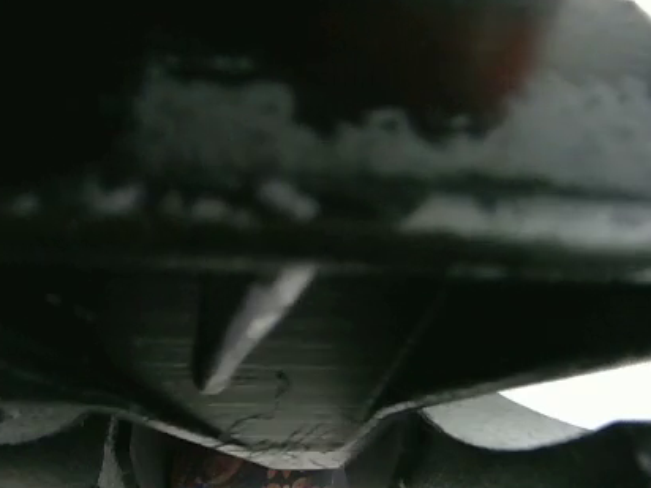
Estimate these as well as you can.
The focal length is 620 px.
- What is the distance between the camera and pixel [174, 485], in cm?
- roughly 12.9 cm
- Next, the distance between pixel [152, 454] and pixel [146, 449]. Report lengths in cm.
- roughly 0.7 cm
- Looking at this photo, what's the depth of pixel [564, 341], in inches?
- roughly 1.7 in
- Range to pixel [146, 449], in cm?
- roughly 8.9 cm
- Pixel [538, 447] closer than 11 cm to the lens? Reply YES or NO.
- YES
